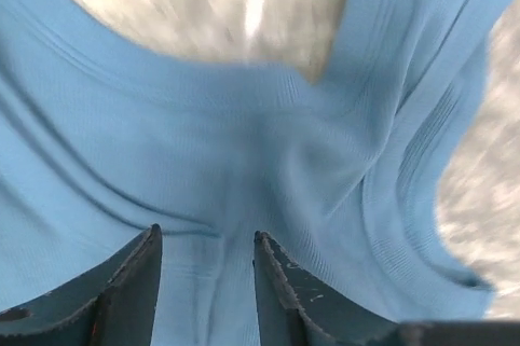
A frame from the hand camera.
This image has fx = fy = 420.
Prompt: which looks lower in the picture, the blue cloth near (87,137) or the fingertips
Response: the fingertips

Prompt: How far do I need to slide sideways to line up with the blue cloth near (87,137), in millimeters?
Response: left 52 millimeters

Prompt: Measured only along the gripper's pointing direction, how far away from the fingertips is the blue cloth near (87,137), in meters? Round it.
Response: 0.05 meters

